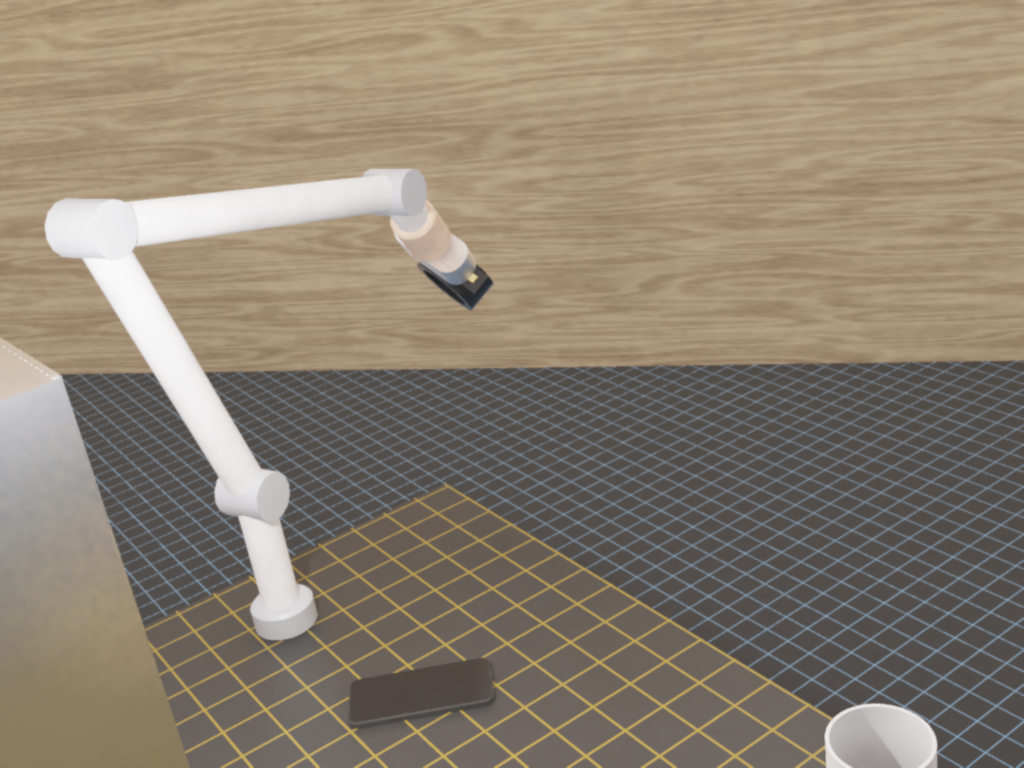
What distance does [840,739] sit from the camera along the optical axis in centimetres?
104.7

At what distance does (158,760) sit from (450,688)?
30.8 cm

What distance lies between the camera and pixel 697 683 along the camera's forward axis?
1248mm

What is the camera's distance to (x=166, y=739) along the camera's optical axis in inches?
44.06

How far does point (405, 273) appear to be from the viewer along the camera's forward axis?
3.67m

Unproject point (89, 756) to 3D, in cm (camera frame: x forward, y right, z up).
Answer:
(107.2, -37.0, -32.6)

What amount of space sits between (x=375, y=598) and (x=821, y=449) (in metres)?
1.78

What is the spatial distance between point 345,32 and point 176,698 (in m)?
2.42

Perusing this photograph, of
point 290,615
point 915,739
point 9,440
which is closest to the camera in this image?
point 9,440

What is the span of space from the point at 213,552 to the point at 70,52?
166.1 centimetres

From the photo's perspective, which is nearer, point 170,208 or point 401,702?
point 170,208

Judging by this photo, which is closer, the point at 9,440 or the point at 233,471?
the point at 9,440

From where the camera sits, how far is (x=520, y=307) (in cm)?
361.1

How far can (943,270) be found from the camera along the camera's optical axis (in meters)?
3.22

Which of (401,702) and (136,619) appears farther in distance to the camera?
(401,702)

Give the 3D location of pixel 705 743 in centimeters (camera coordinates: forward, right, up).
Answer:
(116.8, 18.5, -34.3)

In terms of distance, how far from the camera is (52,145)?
3808 millimetres

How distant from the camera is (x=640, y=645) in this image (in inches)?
51.88

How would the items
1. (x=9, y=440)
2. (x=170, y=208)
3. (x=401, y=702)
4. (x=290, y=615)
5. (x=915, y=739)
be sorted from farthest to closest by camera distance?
(x=290, y=615)
(x=401, y=702)
(x=170, y=208)
(x=915, y=739)
(x=9, y=440)

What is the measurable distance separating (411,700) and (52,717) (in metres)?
0.37

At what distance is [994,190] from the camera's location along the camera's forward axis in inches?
121.87

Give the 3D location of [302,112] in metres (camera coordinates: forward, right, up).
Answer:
(3.525, -0.604, 0.782)

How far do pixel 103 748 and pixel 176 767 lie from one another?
81mm
